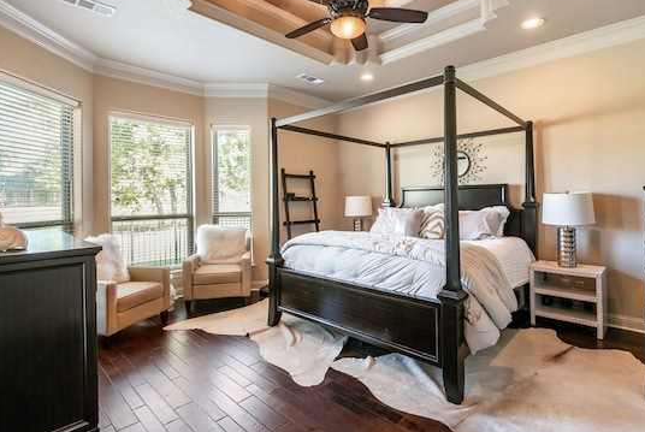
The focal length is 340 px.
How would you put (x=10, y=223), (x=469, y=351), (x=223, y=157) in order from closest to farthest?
(x=469, y=351) → (x=10, y=223) → (x=223, y=157)

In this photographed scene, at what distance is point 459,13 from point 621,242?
2.76 m

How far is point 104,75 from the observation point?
4.10 m

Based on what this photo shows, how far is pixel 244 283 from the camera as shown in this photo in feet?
13.7

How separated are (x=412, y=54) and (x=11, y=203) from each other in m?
4.27

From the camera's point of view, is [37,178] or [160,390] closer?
[160,390]

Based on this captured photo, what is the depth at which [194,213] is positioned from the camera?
485 centimetres

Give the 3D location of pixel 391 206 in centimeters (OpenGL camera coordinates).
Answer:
(103, 15, -492)

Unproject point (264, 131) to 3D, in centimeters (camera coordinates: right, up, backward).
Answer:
(-84, 123, -489)

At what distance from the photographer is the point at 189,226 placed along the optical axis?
191 inches

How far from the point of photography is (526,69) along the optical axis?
364 cm

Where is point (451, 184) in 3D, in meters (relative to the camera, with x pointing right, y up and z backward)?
(0.83, 0.20, -2.10)

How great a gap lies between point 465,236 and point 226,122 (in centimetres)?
358

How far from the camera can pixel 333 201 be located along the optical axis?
5.82 meters

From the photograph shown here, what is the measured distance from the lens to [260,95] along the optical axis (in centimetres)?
487

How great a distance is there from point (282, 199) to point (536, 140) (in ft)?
11.3

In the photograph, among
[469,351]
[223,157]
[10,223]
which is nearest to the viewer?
[469,351]

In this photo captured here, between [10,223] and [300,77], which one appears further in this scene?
[300,77]

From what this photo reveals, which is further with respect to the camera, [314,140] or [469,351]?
[314,140]

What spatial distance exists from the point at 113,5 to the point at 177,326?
9.97 feet

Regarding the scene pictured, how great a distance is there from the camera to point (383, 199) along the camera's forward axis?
17.0ft

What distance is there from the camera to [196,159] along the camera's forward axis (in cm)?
482

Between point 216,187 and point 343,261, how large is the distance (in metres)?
2.83
